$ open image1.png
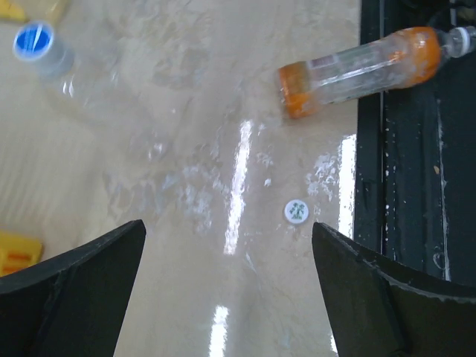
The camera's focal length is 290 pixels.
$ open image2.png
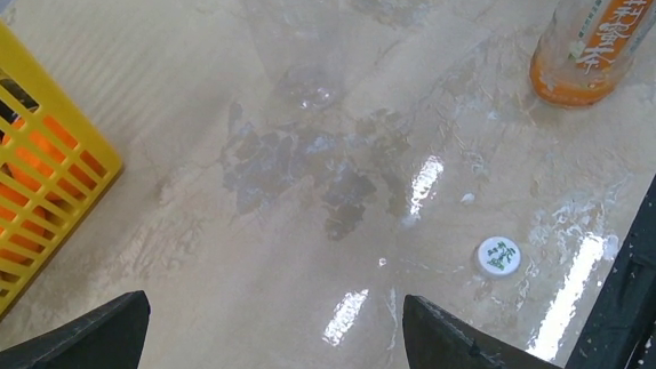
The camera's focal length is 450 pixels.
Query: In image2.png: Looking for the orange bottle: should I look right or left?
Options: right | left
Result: right
